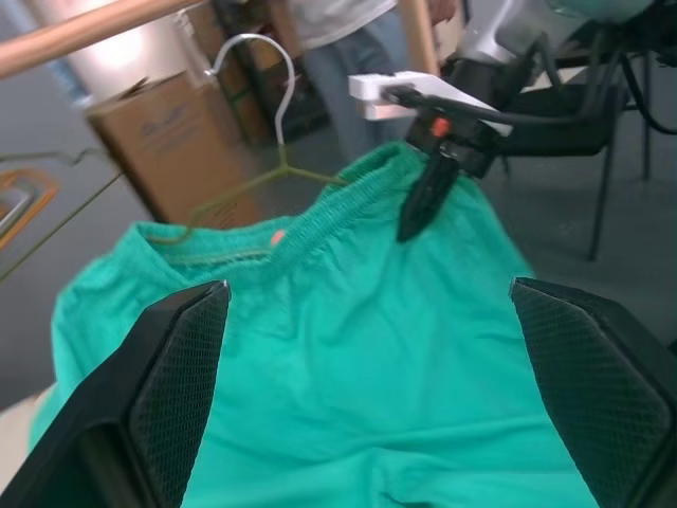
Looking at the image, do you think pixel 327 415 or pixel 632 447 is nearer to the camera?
pixel 632 447

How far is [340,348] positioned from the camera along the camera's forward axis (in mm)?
341

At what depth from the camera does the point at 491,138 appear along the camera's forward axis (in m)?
0.293

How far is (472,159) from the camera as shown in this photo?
0.302m

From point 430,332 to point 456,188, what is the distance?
117 mm

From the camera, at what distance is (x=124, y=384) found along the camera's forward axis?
0.063 meters

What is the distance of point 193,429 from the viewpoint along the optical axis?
0.259 feet

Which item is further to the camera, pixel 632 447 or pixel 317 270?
pixel 317 270

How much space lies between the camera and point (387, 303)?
34.9 centimetres

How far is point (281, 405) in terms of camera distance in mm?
328

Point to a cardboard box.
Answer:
[169,127]

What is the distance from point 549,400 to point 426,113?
249 millimetres

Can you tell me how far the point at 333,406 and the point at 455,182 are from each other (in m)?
0.196

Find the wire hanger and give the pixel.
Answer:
(277,115)

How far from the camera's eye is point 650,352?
6.7 cm

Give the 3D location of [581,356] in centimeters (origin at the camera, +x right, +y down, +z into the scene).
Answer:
(4.5, 1.9, 7.7)

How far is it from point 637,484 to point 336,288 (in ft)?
0.963

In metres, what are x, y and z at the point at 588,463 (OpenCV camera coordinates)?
(0.046, 0.038, 0.075)

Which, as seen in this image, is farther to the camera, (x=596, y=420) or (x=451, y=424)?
(x=451, y=424)
